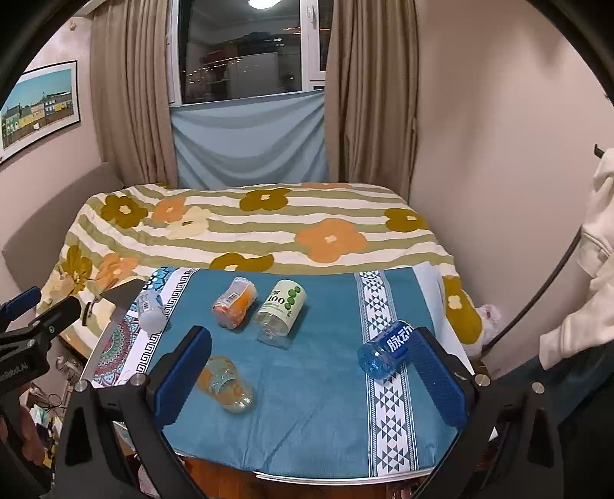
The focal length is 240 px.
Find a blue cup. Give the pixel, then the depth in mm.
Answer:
(386, 350), 307 mm

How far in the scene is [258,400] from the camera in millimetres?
308

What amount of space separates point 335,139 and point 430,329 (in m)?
1.292

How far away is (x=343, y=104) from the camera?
118.5 cm

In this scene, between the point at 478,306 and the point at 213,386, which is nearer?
the point at 213,386

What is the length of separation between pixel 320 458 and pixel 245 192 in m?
1.265

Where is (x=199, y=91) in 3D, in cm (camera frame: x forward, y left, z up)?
(117.3, 74.3, 116.0)

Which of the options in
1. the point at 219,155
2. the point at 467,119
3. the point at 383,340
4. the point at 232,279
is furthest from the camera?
the point at 219,155

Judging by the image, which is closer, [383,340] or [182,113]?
[383,340]

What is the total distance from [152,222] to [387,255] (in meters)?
1.181

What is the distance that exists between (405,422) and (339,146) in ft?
4.797

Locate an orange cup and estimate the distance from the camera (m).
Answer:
(234, 302), 0.393 m

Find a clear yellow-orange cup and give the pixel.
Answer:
(225, 384)

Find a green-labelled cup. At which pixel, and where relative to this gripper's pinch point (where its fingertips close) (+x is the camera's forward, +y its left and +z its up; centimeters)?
[282, 305], offset (25.0, 4.3, -3.5)

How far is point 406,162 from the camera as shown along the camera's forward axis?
50.96 inches

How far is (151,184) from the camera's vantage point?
130.7 centimetres

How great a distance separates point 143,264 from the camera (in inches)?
33.69

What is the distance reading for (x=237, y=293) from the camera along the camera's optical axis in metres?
0.410

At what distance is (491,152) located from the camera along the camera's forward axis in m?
0.613

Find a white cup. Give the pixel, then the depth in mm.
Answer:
(151, 310), 369 mm

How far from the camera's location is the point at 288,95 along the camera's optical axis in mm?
1232

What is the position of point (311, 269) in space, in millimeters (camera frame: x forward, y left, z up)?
(810, -12, -27)
